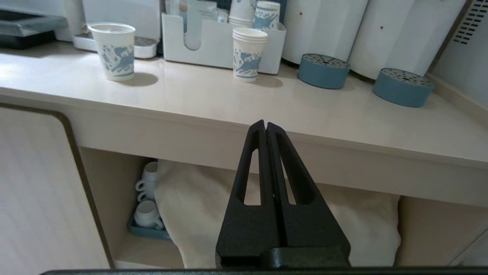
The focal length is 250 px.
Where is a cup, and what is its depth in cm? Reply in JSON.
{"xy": [112, 33], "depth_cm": 41.4}
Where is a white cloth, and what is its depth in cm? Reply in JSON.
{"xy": [192, 193], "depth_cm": 68.9}
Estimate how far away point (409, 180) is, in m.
0.439
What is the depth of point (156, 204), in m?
0.754
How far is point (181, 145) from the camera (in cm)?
43.4
